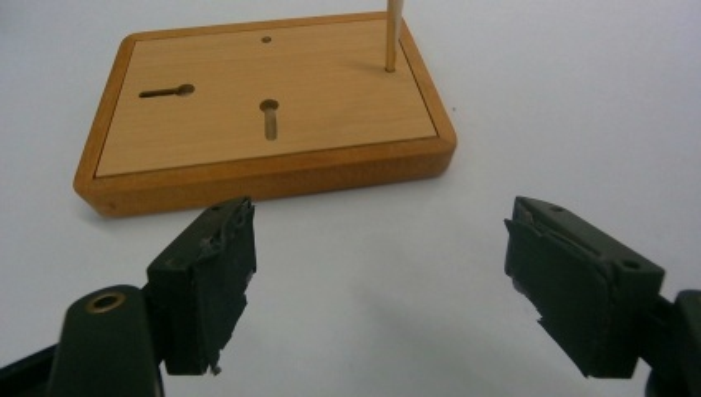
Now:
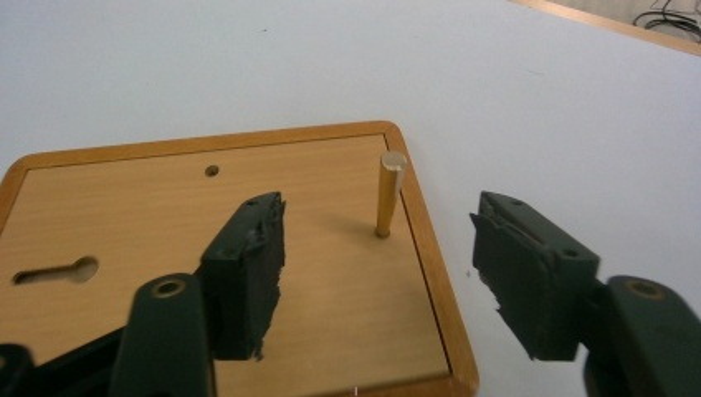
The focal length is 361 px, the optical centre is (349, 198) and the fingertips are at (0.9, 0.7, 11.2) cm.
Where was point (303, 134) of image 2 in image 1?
[331, 19]
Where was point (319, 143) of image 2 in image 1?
[343, 23]
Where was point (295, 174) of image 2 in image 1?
[326, 40]
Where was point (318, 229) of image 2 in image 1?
[342, 68]
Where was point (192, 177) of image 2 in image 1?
[252, 43]
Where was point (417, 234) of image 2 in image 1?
[415, 70]
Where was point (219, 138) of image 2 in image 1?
[268, 22]
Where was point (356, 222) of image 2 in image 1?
[370, 64]
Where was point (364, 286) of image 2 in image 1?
[376, 96]
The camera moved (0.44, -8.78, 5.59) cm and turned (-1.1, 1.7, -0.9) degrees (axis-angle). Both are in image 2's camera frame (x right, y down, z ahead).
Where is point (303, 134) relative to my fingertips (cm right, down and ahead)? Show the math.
Match in image 1: (331, 19)
Lens distortion: small
With the camera's turn undone = (331, 19) rotated by (1.1, -1.7, 0.9) degrees = (323, 10)
Parallax in y = 10 - 134 = -124 px
Pixels from centre = 10 - 198 = -188 px
Depth = (focal length · move down - pixels from centre · move ahead) / parallax = (361 · (-8.78) - (-188) · 5.59) / (-124) = (-3169.58 - (-1050.92)) / (-124) = -2118.66 / (-124) = 17.1 cm
Right of the camera = (x - centre x) · depth / focal length = (303 - 349) · 17.1 / 361 = -2.2 cm
Down from the camera = (y - centre y) · depth / focal length = (134 - 198) · 17.1 / 361 = -3.0 cm
Offset = (right, down, depth) - fingertips = (-2.2, -3.0, 17.1) - (0.9, 0.7, 11.2) = (-3.1, -3.7, 5.9) cm
Between the fingers? no
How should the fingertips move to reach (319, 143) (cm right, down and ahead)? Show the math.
Match in image 1: (343, 23)
Lens distortion: small
With the camera's turn undone = (343, 23) rotated by (1.1, -1.7, 0.9) degrees = (335, 14)
Parallax in y = 14 - 143 = -129 px
Pixels from centre = 14 - 198 = -184 px
Depth = (focal length · move down - pixels from centre · move ahead) / parallax = (361 · (-8.78) - (-184) · 5.59) / (-129) = (-3169.58 - (-1028.56)) / (-129) = -2141.02 / (-129) = 16.6 cm
Right of the camera = (x - centre x) · depth / focal length = (319 - 349) · 16.6 / 361 = -1.4 cm
Down from the camera = (y - centre y) · depth / focal length = (143 - 198) · 16.6 / 361 = -2.5 cm
Offset = (right, down, depth) - fingertips = (-1.4, -2.5, 16.6) - (0.9, 0.7, 11.2) = (-2.3, -3.2, 5.4) cm
Between the fingers? no
